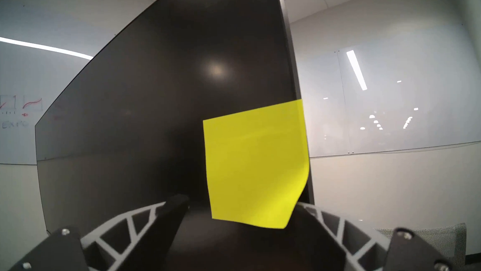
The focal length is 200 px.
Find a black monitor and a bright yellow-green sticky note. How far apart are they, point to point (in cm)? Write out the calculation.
Black monitor: pixel (119, 141), depth ≈ 22.1 cm
Bright yellow-green sticky note: pixel (256, 148), depth ≈ 12.7 cm
Offset across the image ≈ 14.4 cm
Depth offset = 22.1 − 12.7 = 9.4 cm
Straight-line distance = √(offset across the image² + depth offset²) = √(14.4² + 9.4²) = 17.2 cm
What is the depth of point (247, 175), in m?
0.131
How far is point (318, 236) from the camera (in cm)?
8.7
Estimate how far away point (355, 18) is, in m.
2.125
